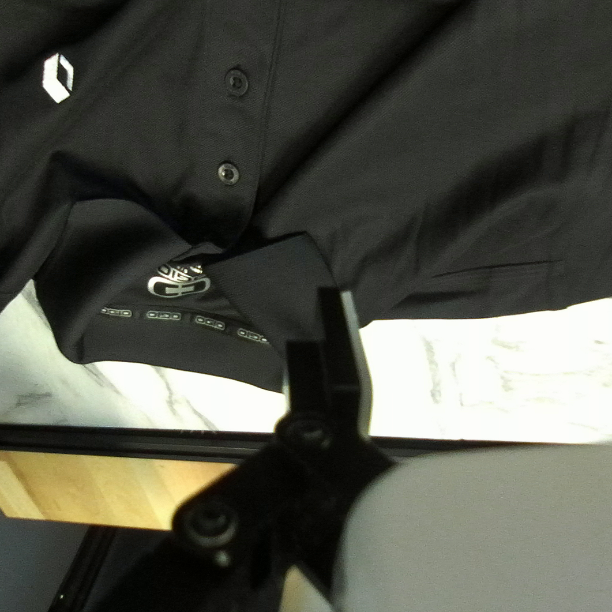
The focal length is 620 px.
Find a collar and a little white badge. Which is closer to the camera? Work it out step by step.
Collar: pixel (99, 267), depth: about 36.4 cm
Little white badge: pixel (58, 78), depth: about 29.3 cm
Depths: 29.3 < 36.4
Closer to the camera: little white badge
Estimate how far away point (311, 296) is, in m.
0.331
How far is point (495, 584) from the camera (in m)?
0.063
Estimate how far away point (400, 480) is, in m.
0.075
